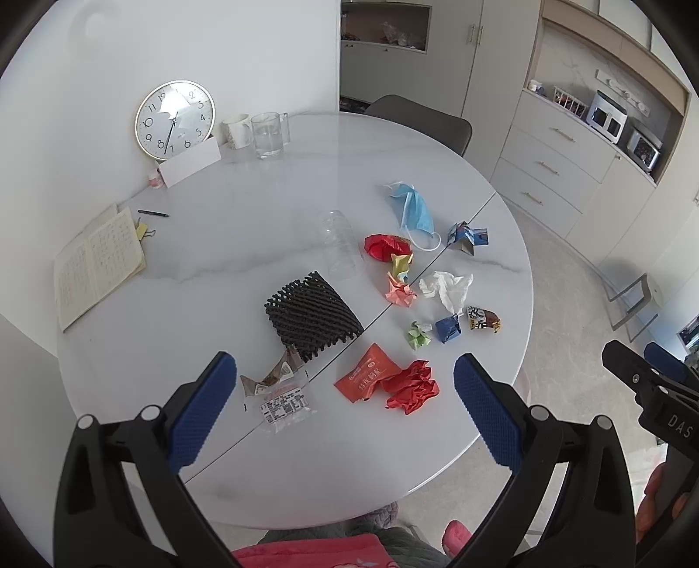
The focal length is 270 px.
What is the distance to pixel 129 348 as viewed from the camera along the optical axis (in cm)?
35.6

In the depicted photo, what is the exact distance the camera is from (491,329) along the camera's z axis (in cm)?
39.8

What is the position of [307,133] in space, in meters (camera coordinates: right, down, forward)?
(-0.120, -0.501, 0.781)

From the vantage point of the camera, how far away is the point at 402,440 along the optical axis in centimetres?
30.6

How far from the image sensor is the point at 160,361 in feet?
1.151

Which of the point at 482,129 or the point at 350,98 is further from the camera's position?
the point at 350,98

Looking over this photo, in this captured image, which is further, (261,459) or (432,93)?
(432,93)

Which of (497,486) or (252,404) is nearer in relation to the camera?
(252,404)

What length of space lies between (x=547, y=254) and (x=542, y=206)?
0.391 meters

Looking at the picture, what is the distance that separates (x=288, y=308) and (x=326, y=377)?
114 millimetres

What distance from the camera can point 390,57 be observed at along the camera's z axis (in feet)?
5.392

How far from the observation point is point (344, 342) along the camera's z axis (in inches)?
15.16

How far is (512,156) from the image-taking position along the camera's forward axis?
5.098 feet

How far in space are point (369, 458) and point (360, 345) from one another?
0.163 m

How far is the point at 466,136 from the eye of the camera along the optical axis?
727 mm

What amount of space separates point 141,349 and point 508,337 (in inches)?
24.93

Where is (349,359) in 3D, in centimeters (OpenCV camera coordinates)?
(0.8, 10.6, 37.2)

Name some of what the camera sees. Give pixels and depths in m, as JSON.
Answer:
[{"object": "blue face mask", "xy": [412, 212], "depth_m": 0.513}, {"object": "white mug", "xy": [237, 129], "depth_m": 0.682}, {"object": "orange packet", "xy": [365, 378], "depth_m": 0.335}, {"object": "clock", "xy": [174, 118], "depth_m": 0.547}]
